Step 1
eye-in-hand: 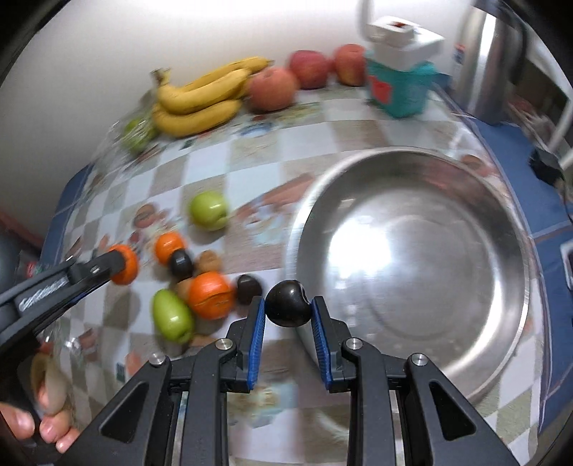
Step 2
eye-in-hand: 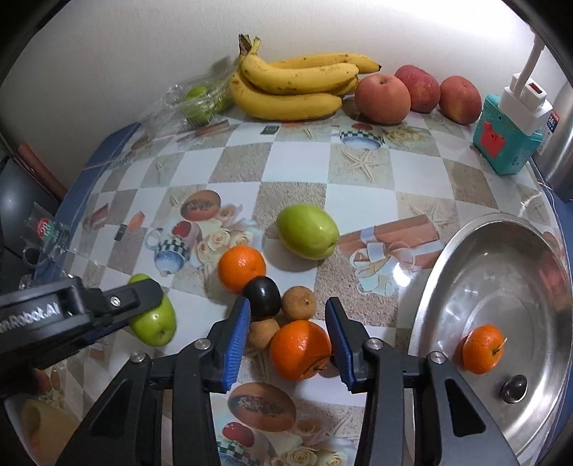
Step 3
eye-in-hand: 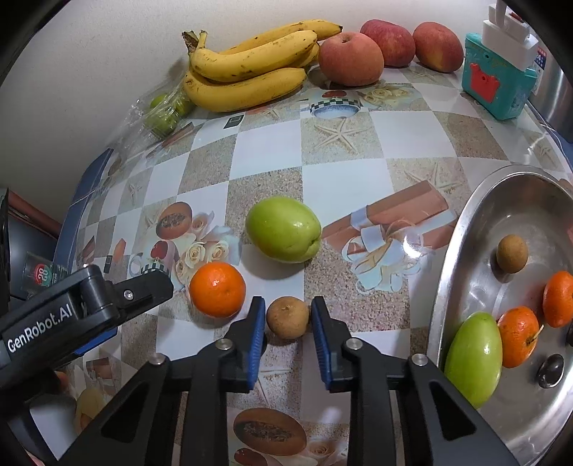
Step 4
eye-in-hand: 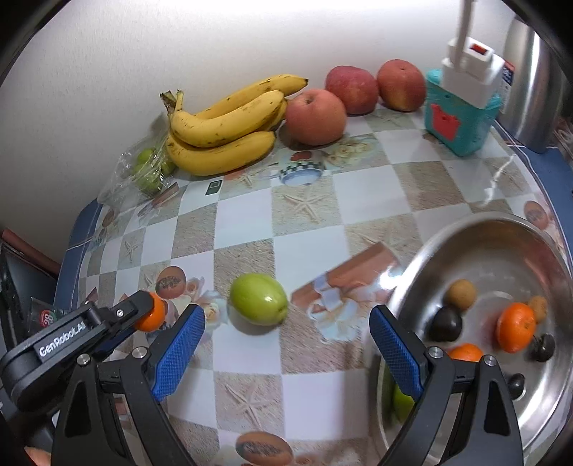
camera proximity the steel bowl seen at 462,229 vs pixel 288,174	The steel bowl seen at 462,229.
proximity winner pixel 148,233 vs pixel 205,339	Pixel 205,339.
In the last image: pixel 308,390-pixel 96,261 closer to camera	Pixel 308,390.
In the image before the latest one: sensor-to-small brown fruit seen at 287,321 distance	11.4 centimetres.
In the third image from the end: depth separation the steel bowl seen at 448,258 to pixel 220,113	18.8 centimetres.
